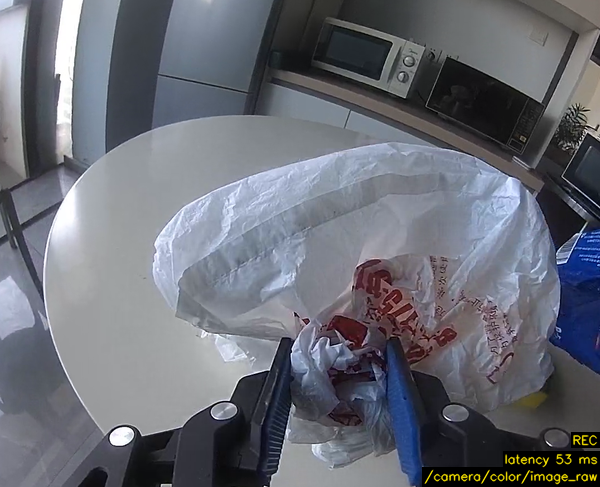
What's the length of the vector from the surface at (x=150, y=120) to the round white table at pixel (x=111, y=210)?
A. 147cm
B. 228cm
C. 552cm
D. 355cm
A. 147cm
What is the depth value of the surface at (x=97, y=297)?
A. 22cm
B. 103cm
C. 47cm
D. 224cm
A. 22cm
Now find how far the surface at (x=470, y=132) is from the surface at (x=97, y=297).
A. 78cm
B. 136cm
B. 136cm
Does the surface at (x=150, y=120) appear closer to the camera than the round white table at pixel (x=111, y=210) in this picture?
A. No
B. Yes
A. No
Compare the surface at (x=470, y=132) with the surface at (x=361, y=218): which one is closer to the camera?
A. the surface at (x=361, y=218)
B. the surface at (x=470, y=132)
A. the surface at (x=361, y=218)
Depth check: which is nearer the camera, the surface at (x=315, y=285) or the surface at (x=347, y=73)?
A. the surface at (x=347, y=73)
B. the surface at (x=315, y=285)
B. the surface at (x=315, y=285)
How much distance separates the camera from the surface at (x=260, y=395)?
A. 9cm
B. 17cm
A. 9cm
